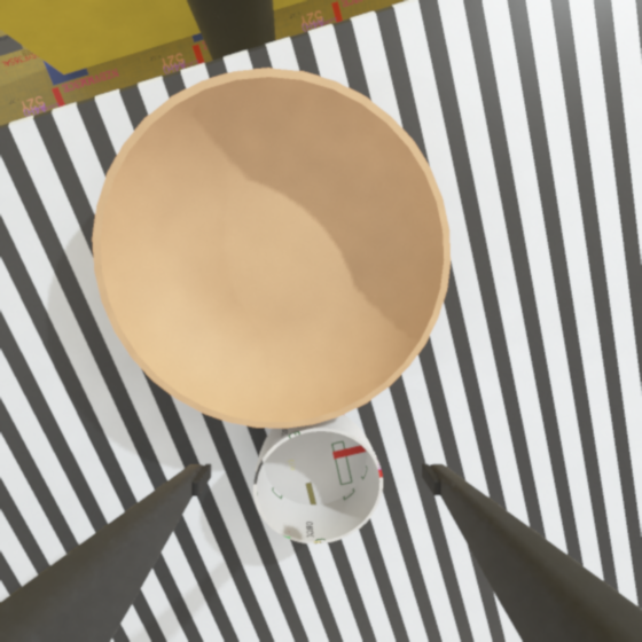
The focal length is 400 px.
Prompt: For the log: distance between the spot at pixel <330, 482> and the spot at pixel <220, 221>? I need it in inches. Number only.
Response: 5.8

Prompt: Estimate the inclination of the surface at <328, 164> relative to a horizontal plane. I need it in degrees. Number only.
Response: 32

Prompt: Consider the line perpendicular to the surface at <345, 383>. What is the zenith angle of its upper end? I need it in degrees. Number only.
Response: 54

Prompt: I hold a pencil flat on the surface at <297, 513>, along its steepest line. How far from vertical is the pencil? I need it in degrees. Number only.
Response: 6

